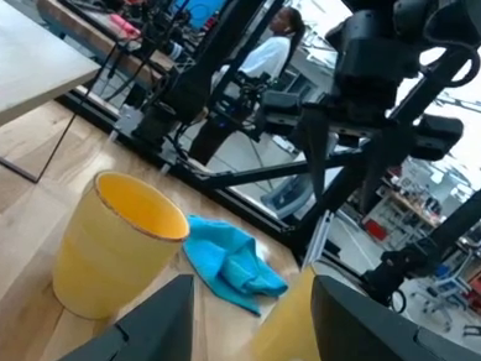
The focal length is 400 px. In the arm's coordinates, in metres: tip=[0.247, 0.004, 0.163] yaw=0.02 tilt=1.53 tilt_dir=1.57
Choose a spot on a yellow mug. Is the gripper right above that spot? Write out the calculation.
Yellow mug: at (127, 229)
Spot straight below the gripper: below the picture
Error right in the picture ~ -0.035 m
Error up in the picture ~ 0.172 m
Picture right, in the arm's axes = (cos(yaw), sin(yaw)) = (cos(0.02), sin(0.02)) = (1.000, 0.020)
Picture up, in the arm's axes = (-sin(yaw), cos(yaw)) = (-0.020, 1.000)
Move = error right * picture right + error up * picture up = -0.035 * (1.000, 0.020) + 0.172 * (-0.020, 1.000) = (-0.038, 0.171) m
Goal = tip + move = (0.247, 0.004) + (-0.038, 0.171) = (0.209, 0.175) m
Distance to move = sqrt((-0.038)**2 + 0.171**2) = 0.175 m
Lined up (within 0.02 m)? 0.175 >= 0.02, so no
